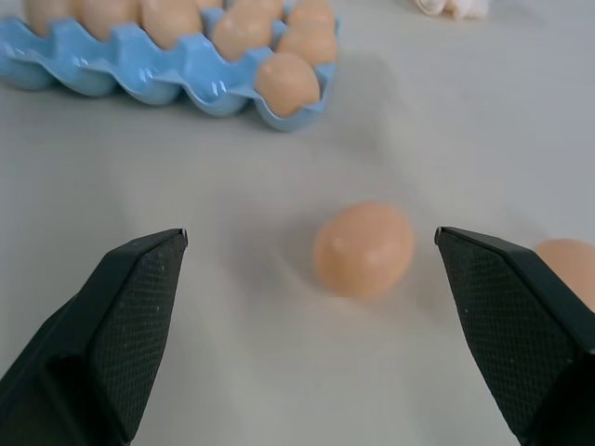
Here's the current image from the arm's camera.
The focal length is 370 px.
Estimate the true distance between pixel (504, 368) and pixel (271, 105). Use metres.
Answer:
about 0.196 metres
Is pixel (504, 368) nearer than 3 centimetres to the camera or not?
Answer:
no
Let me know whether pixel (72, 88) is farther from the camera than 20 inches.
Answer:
no
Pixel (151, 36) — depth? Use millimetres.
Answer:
about 262 millimetres
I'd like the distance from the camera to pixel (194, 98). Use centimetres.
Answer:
about 23.7 centimetres
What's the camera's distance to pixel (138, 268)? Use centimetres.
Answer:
about 7.2 centimetres
